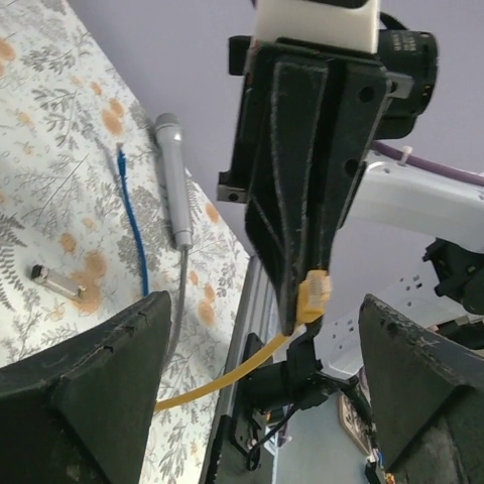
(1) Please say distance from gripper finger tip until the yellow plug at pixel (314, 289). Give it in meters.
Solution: 0.050 meters
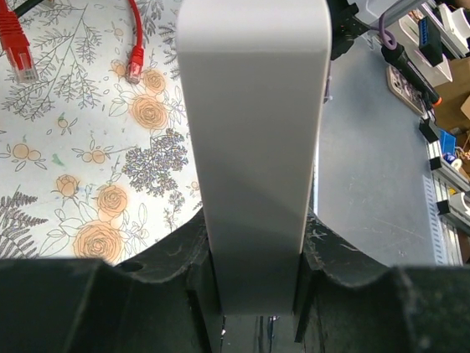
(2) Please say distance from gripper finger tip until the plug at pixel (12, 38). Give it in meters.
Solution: 0.273 meters
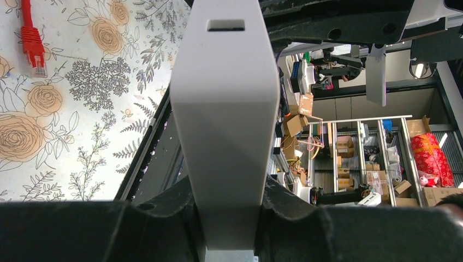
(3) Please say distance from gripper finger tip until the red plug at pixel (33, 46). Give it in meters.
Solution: 0.206 meters
